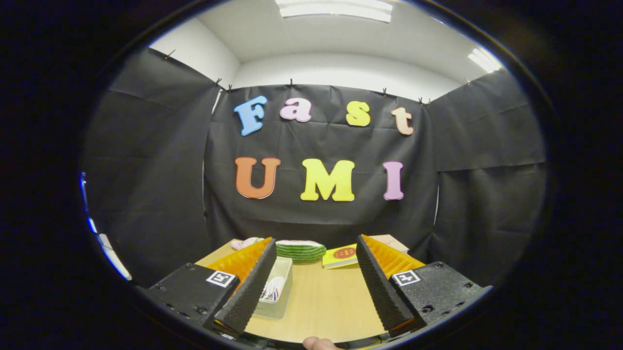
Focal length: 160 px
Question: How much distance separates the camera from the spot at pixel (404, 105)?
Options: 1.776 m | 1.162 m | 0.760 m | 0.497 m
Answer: 1.162 m

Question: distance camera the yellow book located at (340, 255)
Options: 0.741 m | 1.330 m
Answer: 0.741 m

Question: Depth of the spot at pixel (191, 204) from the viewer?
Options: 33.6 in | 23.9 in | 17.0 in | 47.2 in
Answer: 33.6 in

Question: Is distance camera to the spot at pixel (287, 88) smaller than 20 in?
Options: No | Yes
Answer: No

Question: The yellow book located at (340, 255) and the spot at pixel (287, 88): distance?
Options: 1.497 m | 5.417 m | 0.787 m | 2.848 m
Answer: 1.497 m

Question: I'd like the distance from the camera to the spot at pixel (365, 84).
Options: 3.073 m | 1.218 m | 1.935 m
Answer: 1.218 m

